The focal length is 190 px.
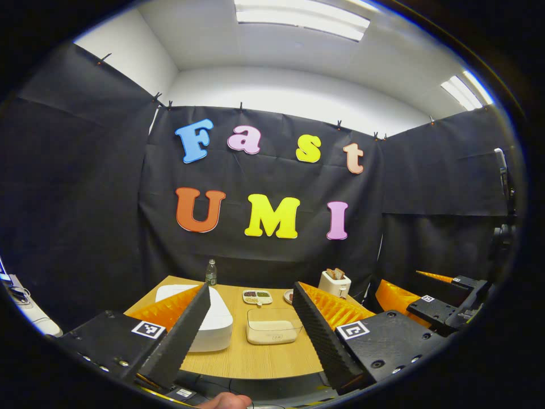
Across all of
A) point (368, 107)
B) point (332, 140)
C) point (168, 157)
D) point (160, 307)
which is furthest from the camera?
point (368, 107)

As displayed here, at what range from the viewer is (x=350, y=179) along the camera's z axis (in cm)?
114.6

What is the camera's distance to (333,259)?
44.70 inches

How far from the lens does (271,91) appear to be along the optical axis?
1.33 m

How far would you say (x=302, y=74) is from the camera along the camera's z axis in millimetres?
1433

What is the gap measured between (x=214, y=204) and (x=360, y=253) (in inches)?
41.75

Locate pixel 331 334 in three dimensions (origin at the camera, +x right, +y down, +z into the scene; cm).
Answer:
(3.3, 7.6, 6.7)

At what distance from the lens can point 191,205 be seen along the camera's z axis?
104.0 cm

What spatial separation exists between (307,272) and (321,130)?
1128 millimetres

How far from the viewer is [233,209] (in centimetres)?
108.8

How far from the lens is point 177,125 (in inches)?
41.64

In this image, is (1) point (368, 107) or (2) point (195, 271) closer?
(2) point (195, 271)

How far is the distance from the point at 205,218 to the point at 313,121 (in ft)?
3.53

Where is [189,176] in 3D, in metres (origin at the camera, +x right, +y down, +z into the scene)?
(-0.527, -0.206, 1.054)

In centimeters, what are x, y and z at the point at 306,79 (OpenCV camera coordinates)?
(38.0, -144.9, 141.8)

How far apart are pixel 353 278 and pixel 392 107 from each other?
2045 mm

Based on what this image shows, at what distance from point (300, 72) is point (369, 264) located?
215.0 centimetres

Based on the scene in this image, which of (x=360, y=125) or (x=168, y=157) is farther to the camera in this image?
(x=360, y=125)

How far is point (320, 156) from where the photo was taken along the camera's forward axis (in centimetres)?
116.5

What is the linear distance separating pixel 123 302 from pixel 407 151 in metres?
2.19

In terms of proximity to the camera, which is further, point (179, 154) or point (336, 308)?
point (179, 154)

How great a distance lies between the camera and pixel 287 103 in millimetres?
1354

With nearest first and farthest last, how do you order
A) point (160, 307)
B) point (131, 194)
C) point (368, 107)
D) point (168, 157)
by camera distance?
point (160, 307)
point (131, 194)
point (168, 157)
point (368, 107)
